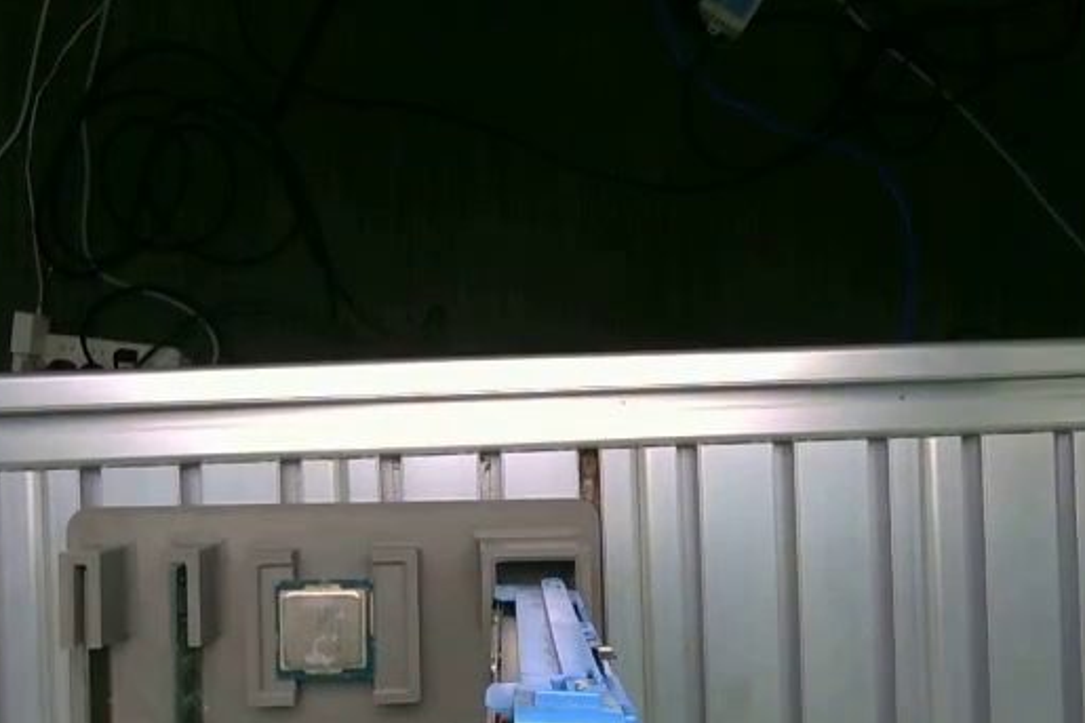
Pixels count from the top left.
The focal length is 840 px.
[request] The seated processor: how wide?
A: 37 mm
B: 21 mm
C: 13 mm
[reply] A
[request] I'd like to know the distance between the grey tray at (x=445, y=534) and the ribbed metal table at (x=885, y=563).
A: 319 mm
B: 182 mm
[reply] B
